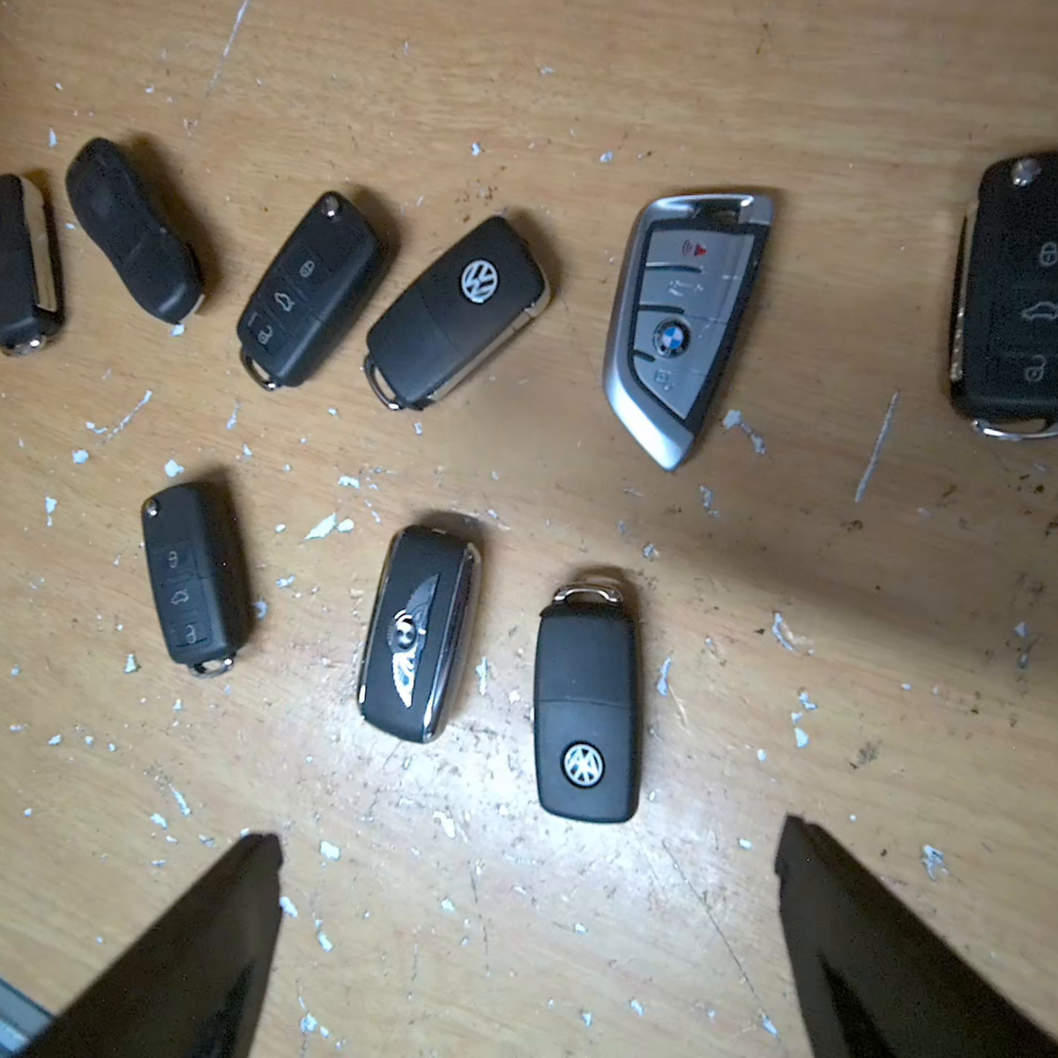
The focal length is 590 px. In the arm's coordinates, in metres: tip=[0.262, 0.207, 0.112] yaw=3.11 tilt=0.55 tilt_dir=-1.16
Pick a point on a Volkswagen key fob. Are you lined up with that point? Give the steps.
Volkswagen key fob: at (585, 715)
Going straight down, the gripper lands at: (592, 711)
Offset right in the image ≈ -0.002 m
Offset up in the image ≈ -0.002 m
Image right, in the arm's axes = (cos(yaw), sin(yaw)) = (cos(3.11), sin(3.11)) = (-1.000, 0.032)
Image up, in the arm's axes = (-sin(yaw), cos(yaw)) = (-0.032, -1.000)
Move = offset right × image right + offset up × image up = -0.002 × (-1.000, 0.032) + (-0.002) × (-0.032, -1.000) = (0.002, 0.002) m
New position = tip + move = (0.262, 0.207) + (0.002, 0.002) = (0.264, 0.209) m
Distance to move = √(0.002² + 0.002²) = 0.003 m
Lined up (within 0.02 m)? 0.003 < 0.02, so yes
